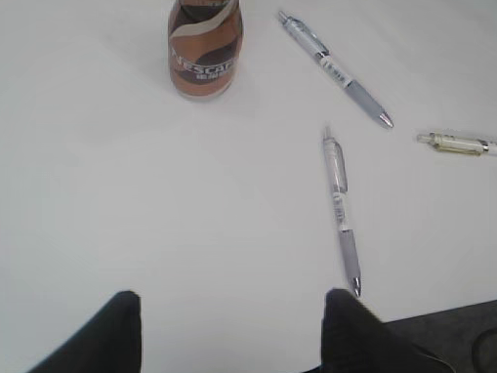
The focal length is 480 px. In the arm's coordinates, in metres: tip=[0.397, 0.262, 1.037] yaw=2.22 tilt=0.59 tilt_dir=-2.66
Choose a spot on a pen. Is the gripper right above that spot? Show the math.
Pen: at (296, 27)
Spot straight below the gripper: (191, 307)
Gap right in the picture ≈ 0.092 m
Gap up in the picture ≈ 0.253 m
Picture right, in the arm's axes = (cos(yaw), sin(yaw)) = (cos(2.22), sin(2.22)) = (-0.605, 0.797)
Picture up, in the arm's axes = (-sin(yaw), cos(yaw)) = (-0.797, -0.605)
Move = gap right × picture right + gap up × picture up = 0.092 × (-0.605, 0.797) + 0.253 × (-0.797, -0.605) = (-0.257, -0.080) m
Target = tip + move = (0.397, 0.262) + (-0.257, -0.080) = (0.140, 0.182) m
Length of the move = √((-0.257)² + (-0.080)²) = 0.269 m
Lined up (within 0.02 m)? 0.269 ≥ 0.02, so no
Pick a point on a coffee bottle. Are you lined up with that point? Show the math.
Coffee bottle: at (205, 28)
Spot straight below the gripper: (191, 307)
Gap right in the picture ≈ 0.001 m
Gap up in the picture ≈ 0.187 m
Picture right, in the arm's axes = (cos(yaw), sin(yaw)) = (cos(2.22), sin(2.22)) = (-0.605, 0.797)
Picture up, in the arm's axes = (-sin(yaw), cos(yaw)) = (-0.797, -0.605)
Move = gap right × picture right + gap up × picture up = 0.001 × (-0.605, 0.797) + 0.187 × (-0.797, -0.605) = (-0.150, -0.112) m
Target = tip + move = (0.397, 0.262) + (-0.150, -0.112) = (0.247, 0.150) m
Length of the move = √((-0.150)² + (-0.112)²) = 0.187 m
Lined up (within 0.02 m)? 0.187 ≥ 0.02, so no
